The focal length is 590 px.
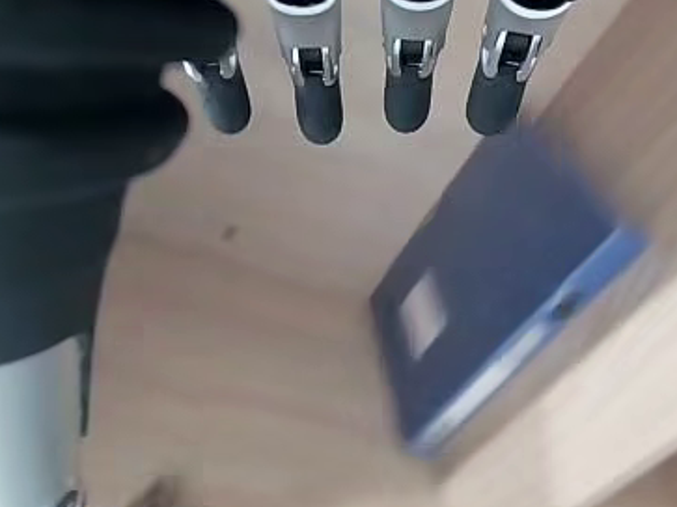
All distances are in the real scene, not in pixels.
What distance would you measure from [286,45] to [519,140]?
443 mm

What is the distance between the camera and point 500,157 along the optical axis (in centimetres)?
56.4

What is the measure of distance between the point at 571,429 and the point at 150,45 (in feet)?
1.57

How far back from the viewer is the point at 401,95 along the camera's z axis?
17.7cm

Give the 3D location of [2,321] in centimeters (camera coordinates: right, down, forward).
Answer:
(-3.7, 0.8, 6.3)

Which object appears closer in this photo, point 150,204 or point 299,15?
point 299,15

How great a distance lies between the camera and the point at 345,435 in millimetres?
519

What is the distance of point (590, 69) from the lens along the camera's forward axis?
556 millimetres

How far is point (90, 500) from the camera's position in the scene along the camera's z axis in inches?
15.00

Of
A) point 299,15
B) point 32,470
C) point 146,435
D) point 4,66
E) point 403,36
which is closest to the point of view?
point 4,66

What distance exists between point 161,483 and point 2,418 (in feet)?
1.24

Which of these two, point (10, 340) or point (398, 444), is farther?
point (398, 444)

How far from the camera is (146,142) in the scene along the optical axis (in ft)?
0.21

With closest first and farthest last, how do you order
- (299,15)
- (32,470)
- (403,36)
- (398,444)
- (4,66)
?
(4,66) < (32,470) < (299,15) < (403,36) < (398,444)

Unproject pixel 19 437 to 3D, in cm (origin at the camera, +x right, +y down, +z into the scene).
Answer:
(-4.2, 2.4, 7.4)

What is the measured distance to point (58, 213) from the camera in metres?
0.06

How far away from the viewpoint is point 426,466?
0.54 m

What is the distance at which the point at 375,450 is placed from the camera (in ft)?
1.72

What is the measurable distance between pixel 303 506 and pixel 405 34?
0.40m

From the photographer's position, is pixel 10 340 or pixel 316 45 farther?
pixel 316 45

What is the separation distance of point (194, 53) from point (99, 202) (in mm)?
20

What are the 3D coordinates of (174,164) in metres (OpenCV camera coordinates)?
(-0.164, -0.088, 0.576)
